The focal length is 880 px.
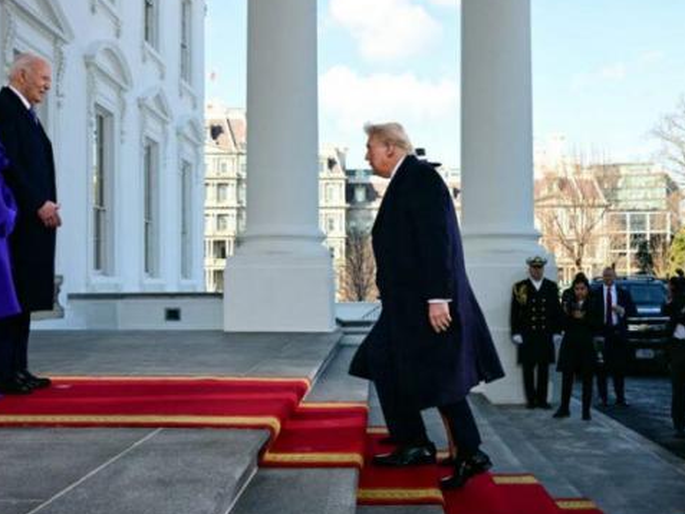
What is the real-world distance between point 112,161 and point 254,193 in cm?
754

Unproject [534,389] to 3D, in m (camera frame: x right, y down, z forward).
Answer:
(2.49, 1.72, 11.26)

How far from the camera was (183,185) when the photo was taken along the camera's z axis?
81.2 feet

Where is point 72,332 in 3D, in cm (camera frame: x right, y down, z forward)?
(-352, 98, 1171)

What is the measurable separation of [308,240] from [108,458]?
7.51m

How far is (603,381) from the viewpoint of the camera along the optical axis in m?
13.1

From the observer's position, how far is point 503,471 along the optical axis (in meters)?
5.89

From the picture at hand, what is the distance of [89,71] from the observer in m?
16.2

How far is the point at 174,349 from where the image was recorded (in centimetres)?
849

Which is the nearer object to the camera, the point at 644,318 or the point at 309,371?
the point at 309,371

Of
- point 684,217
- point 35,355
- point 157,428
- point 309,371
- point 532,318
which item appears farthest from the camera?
point 684,217

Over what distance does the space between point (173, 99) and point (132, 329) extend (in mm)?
10414

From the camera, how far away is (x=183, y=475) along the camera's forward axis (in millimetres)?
3166

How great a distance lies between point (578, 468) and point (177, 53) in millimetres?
18016

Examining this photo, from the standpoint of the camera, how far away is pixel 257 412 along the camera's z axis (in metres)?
4.50

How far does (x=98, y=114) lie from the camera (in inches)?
691

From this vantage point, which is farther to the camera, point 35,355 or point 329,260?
point 329,260

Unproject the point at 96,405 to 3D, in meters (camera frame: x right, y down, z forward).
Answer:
(-1.32, 0.80, 4.81)

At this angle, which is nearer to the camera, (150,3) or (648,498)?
(648,498)

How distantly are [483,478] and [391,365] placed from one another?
891 mm

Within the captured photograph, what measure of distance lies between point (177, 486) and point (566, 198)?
2379 inches

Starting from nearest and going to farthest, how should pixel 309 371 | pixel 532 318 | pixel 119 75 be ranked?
pixel 309 371 → pixel 532 318 → pixel 119 75

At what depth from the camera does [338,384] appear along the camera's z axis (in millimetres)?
6722
